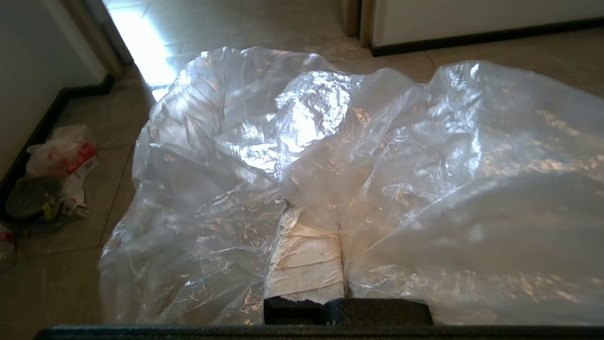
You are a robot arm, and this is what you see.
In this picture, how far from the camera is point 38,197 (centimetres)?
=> 89.6
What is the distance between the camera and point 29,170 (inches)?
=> 38.4
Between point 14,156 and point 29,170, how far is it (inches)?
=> 6.1
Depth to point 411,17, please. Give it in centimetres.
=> 127.2
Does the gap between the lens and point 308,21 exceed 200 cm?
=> No.
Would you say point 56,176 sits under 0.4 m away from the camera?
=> No.
